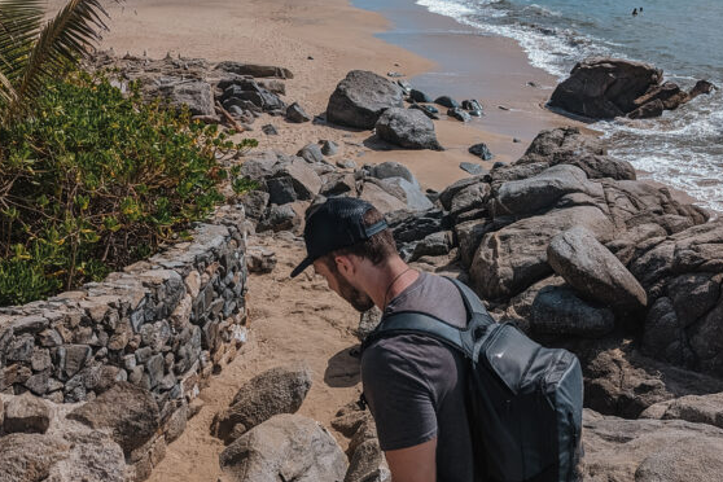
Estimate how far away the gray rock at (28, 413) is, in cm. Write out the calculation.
Endpoints: (3, 413), (54, 413)
Actual size ≈ 19.6 cm
Apparent size = 54 - 3 = 51 px
Focal length ≈ 850 px
Distance from the camera = focal length * actual size / apparent size = 850 * 19.6 / 51 = 326.7 cm
